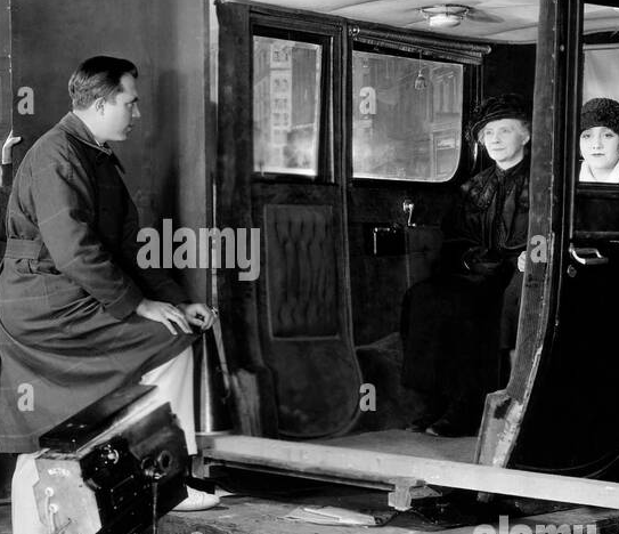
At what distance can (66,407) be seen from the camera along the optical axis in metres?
5.30

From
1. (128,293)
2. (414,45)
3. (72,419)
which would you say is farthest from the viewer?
(414,45)

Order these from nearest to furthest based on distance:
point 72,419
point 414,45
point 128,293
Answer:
point 72,419 → point 128,293 → point 414,45

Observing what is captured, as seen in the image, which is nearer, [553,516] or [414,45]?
[553,516]

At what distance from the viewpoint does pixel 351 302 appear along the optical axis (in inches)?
245

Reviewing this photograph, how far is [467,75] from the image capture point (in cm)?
665

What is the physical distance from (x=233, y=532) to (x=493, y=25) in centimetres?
259

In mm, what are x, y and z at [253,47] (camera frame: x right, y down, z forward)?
(-217, -844, 5644)

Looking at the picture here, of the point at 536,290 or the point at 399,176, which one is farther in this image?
the point at 399,176

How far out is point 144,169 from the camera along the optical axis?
603 cm

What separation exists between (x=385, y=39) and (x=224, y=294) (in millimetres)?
1396

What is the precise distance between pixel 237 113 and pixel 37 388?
128cm

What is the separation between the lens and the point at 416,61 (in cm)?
643

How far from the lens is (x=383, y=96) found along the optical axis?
6.35 m

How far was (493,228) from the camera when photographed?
243 inches

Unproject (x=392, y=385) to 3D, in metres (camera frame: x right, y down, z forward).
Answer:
(0.35, 0.51, 6.30)

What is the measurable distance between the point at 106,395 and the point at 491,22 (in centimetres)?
234

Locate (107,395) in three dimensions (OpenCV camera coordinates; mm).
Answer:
(-728, 463, 5223)

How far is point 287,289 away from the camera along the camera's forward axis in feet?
19.3

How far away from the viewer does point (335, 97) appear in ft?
19.9

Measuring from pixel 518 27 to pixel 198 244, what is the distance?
1.84m

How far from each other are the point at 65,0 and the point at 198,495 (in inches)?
98.7

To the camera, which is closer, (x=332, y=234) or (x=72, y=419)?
(x=72, y=419)
